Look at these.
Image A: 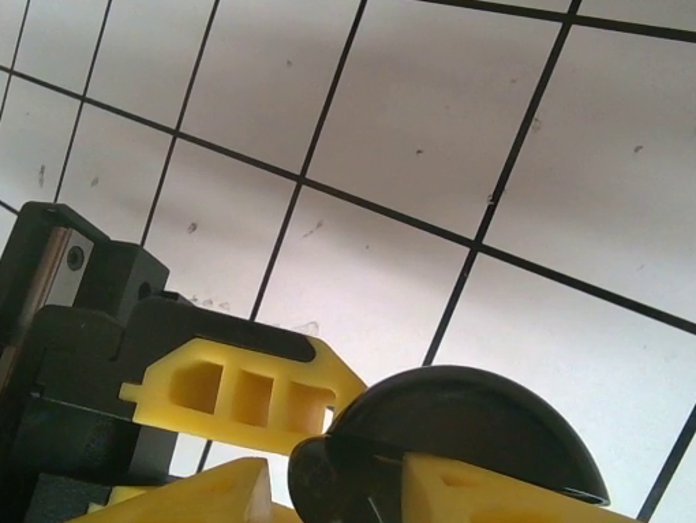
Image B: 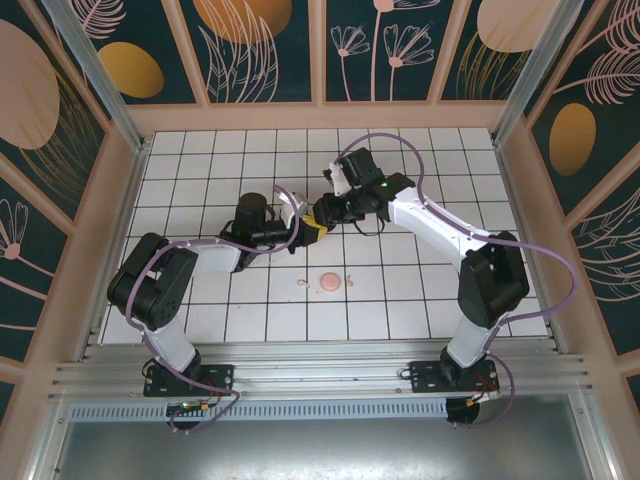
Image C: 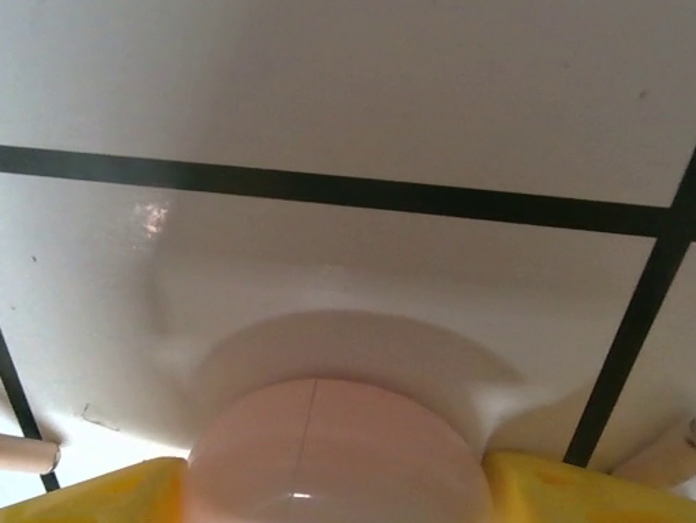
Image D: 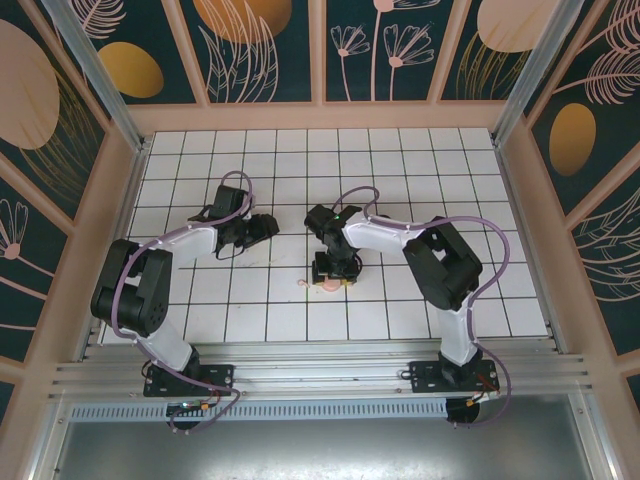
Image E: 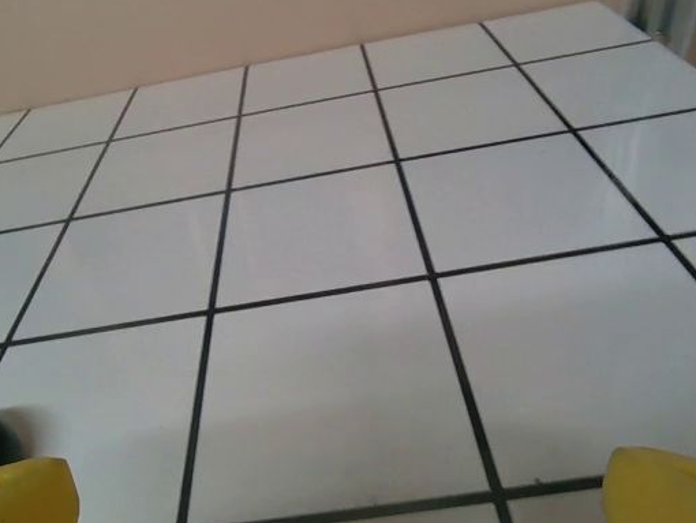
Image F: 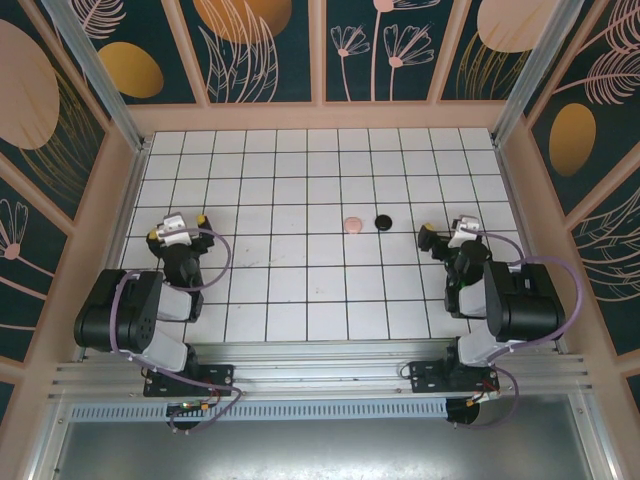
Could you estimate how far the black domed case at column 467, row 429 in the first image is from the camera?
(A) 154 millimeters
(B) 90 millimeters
(B)
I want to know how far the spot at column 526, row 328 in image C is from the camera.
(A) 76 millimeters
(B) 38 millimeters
(A)
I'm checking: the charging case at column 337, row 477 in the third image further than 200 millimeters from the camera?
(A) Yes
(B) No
(B)
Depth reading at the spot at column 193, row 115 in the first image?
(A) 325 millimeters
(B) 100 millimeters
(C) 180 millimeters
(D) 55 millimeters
(A)
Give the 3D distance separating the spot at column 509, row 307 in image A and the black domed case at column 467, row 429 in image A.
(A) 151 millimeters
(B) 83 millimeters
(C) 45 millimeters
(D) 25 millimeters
(A)
